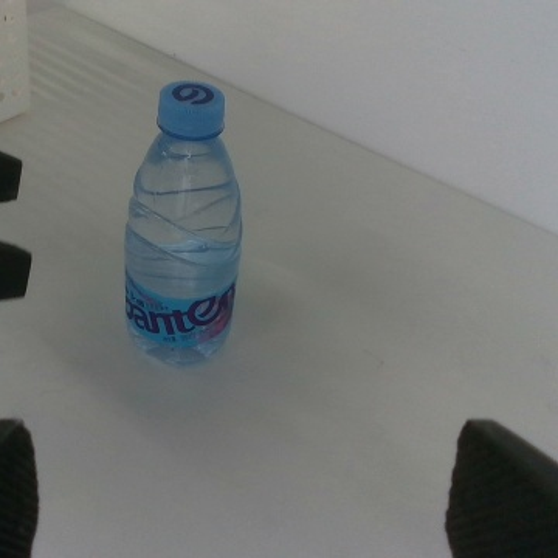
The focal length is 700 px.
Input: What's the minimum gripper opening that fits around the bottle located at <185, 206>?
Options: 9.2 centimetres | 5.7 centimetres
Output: 5.7 centimetres
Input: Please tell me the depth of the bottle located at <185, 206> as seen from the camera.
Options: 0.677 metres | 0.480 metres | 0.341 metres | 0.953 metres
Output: 0.341 metres
